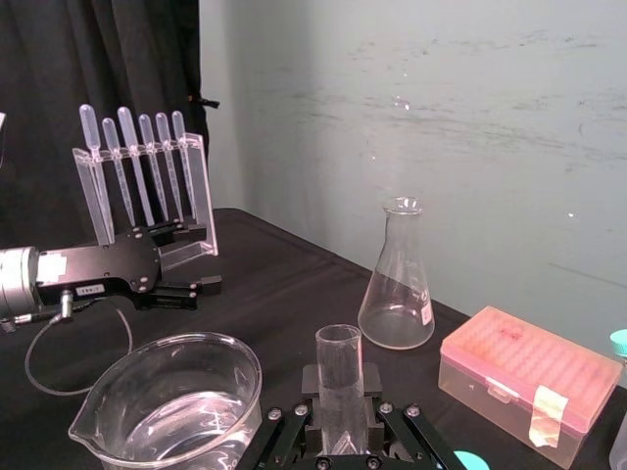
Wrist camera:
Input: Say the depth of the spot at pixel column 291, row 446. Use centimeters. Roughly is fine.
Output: About 13 cm
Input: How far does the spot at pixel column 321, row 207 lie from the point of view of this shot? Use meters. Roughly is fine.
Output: About 1.09 m
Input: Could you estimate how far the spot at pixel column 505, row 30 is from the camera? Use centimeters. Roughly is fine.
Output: About 61 cm
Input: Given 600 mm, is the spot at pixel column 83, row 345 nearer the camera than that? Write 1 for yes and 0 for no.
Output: 1
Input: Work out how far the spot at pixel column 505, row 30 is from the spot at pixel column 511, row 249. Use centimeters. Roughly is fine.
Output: About 37 cm
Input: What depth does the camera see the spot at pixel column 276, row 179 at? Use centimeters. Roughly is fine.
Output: About 122 cm
